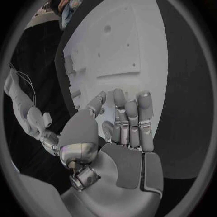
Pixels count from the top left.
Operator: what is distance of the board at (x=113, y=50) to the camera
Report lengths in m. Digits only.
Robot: 0.104
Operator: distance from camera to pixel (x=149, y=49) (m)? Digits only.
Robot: 0.076
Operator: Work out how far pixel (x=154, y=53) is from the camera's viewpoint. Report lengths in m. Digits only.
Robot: 0.074
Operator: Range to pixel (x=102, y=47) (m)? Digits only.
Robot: 0.112
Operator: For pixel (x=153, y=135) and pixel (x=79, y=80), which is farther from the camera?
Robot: pixel (x=79, y=80)
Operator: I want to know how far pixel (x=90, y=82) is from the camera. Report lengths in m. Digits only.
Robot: 0.180
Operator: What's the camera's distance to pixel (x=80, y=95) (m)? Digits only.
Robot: 0.218
